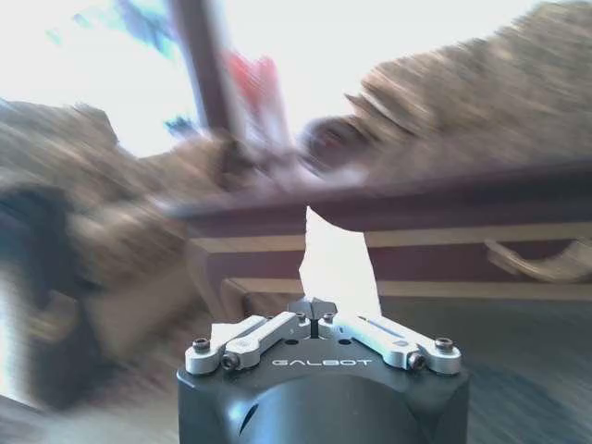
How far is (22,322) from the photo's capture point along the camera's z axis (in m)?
0.819

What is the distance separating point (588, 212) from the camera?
0.399 meters

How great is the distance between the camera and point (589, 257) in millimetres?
410

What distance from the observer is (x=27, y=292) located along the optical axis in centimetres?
80.8

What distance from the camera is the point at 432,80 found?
1251 mm

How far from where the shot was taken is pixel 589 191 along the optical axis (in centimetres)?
38.9

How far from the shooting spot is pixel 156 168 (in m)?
1.454
